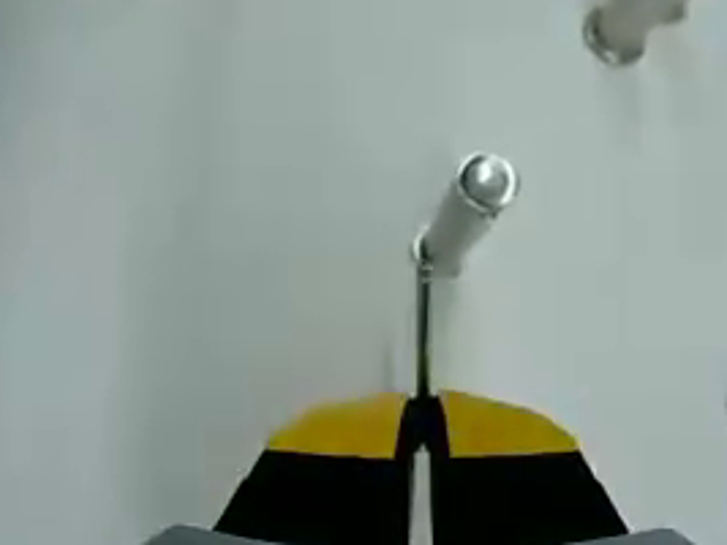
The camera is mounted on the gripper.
Depth to the spot at pixel 529,262, please. Measure in meters.

Close to 0.18 m.

So how far away from us is the spot at pixel 450,83 in this picture (meters)?

About 0.19 m from the camera.

How far away from the viewer does the spot at pixel 491,123 sit (meters)?

Looks like 0.19 m.

From the camera, how far is the spot at pixel 224,205 (meters)?

Roughly 0.18 m.

Along the viewing direction, how far away is the spot at pixel 153,331 (meters)?

0.17 m.

For this image, determine the depth of the spot at pixel 371,273. Measure in meters.

It's about 0.18 m away.

What's the distance from my viewpoint to the spot at pixel 200,399 (meters)?

It's about 0.17 m away.

